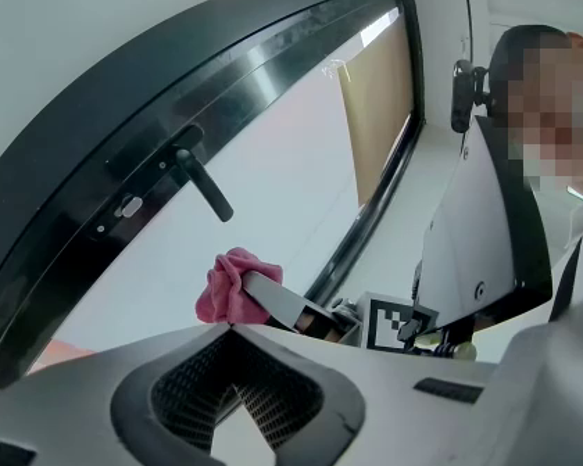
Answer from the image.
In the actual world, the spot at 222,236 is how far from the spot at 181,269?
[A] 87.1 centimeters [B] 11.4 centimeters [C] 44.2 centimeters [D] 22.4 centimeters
B
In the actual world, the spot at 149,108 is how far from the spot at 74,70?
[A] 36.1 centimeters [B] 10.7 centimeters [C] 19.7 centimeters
B
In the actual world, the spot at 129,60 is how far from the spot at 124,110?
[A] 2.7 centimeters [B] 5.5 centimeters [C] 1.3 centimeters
B
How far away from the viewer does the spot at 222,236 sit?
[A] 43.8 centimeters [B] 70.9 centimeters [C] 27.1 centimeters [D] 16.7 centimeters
A
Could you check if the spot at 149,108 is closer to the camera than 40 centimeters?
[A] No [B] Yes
B
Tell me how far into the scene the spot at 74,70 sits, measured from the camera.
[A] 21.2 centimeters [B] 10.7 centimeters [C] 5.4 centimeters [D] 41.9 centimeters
B
